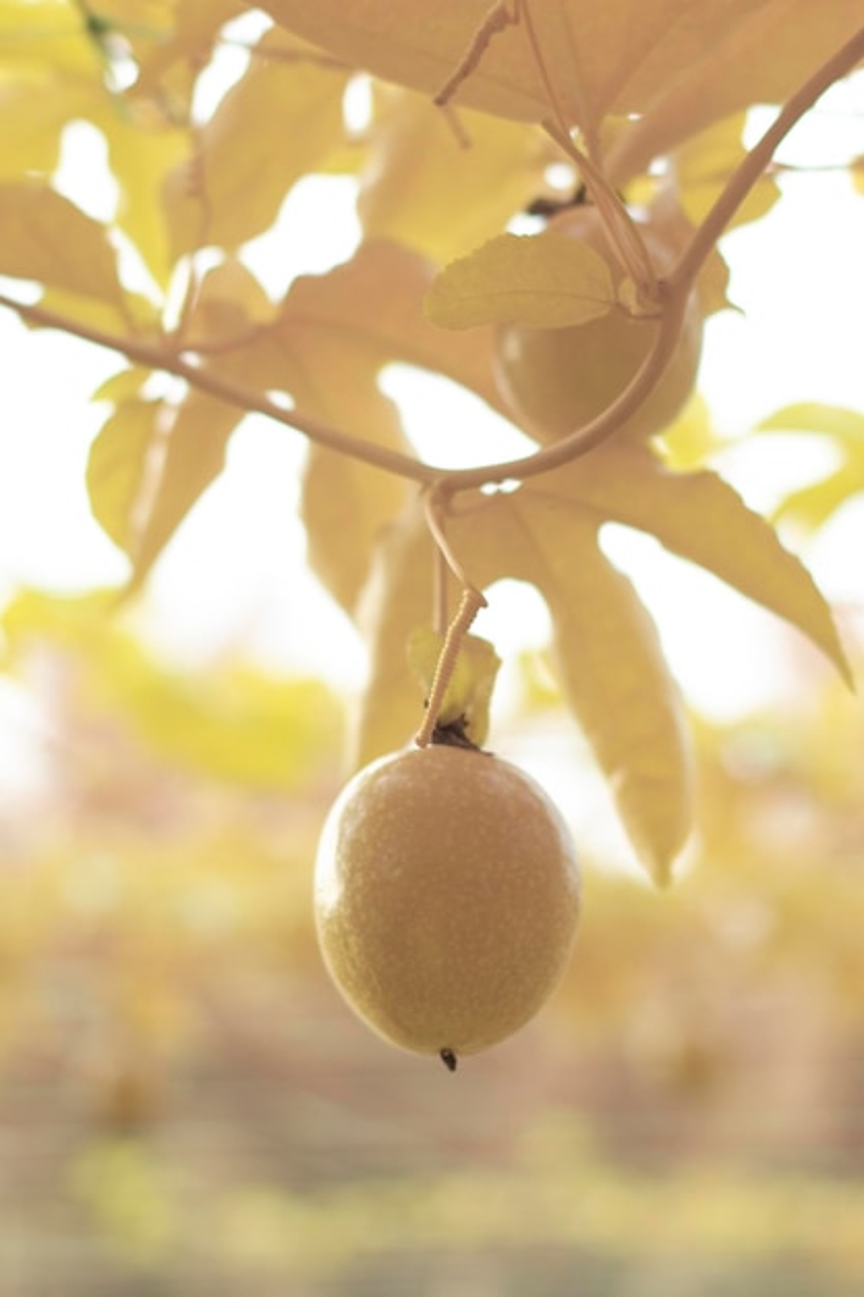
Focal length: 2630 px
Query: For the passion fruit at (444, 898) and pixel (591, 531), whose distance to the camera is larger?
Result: pixel (591, 531)
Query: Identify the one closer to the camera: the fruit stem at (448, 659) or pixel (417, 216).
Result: fruit stem at (448, 659)
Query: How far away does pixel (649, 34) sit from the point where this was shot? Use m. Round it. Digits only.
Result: 0.56
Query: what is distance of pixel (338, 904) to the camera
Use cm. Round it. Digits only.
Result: 58
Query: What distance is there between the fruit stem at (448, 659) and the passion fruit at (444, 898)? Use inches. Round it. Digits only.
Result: 2
